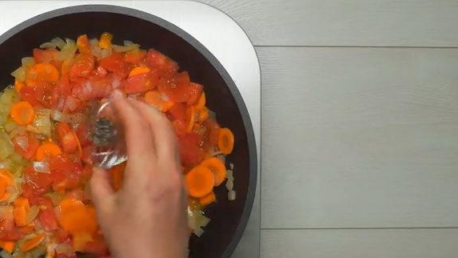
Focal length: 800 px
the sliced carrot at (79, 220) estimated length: 3.1 cm
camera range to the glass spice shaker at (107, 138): 63.1 cm
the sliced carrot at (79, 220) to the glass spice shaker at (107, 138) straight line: 8.1 cm
